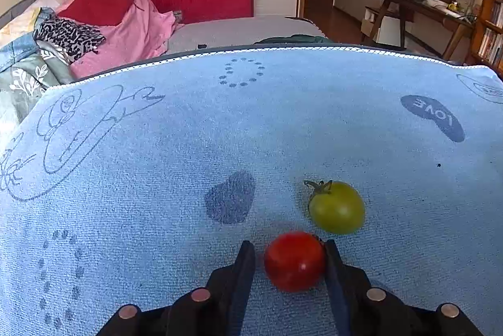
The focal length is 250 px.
- Tell me how wide the small red tomato @ (294, 259) is. Use a full sentence.
- The breadth of the small red tomato @ (294, 259) is about 2.7 cm.
- Planning a pinch grasp on the green tomato @ (336, 207): how wide is it? Use a full sentence.
- The green tomato @ (336, 207) is roughly 3.0 cm across.
- For the green tomato @ (336, 207) and the pink blanket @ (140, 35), which is farther from the camera? Use a full sentence.
- For the green tomato @ (336, 207) versus the pink blanket, the deeper object is the pink blanket.
- Give the depth of the blue towel @ (134, 182) relative to the camera. Use a full sentence.
- The range from the camera to the blue towel @ (134, 182) is 14.4 cm.
